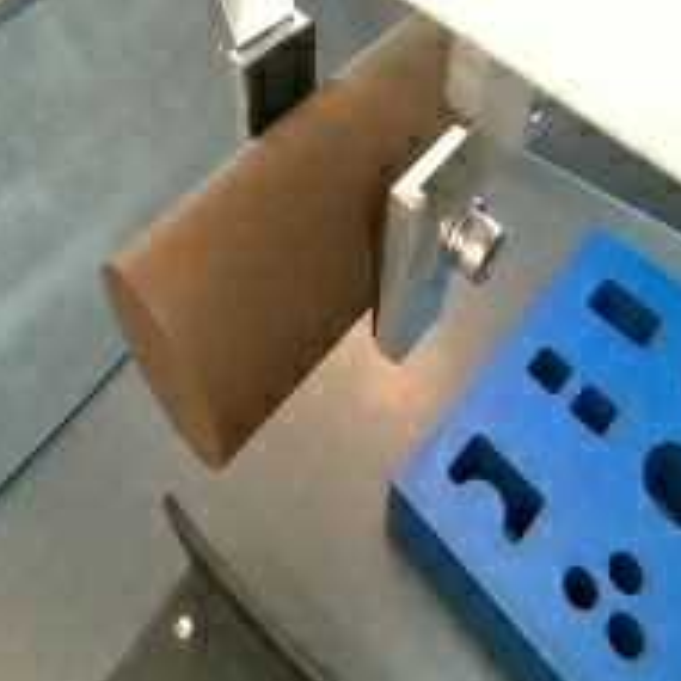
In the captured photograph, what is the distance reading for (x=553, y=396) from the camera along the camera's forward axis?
1.188 ft

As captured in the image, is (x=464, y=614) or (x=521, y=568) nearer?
(x=521, y=568)

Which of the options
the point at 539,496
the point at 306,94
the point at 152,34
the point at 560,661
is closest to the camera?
the point at 306,94

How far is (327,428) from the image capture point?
0.413 meters

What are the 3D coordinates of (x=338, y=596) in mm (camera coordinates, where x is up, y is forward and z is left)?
(-123, 354, 1)

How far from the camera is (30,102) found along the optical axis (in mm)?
419

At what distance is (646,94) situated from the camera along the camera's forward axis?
6.3cm

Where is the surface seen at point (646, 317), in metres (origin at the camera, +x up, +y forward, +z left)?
(0.012, 0.397, -0.212)

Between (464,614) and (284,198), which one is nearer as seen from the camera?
(284,198)

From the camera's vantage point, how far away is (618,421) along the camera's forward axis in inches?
13.85

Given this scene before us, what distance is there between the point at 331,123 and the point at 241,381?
0.153ft

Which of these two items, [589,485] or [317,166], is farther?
[589,485]

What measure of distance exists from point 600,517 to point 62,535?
34.7 centimetres

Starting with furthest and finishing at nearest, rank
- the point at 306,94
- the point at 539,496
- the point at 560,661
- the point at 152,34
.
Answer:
the point at 152,34, the point at 539,496, the point at 560,661, the point at 306,94

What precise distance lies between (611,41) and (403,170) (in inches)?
2.10

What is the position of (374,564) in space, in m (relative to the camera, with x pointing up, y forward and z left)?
(-0.110, 0.364, -0.022)

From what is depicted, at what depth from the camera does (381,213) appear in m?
0.115

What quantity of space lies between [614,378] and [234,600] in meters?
0.260

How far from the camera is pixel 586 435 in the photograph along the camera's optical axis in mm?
348

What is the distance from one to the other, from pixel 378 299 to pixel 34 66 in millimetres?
414

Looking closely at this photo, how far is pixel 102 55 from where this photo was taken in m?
0.451

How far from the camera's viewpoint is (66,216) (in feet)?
1.399

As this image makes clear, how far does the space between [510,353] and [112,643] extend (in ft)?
0.965
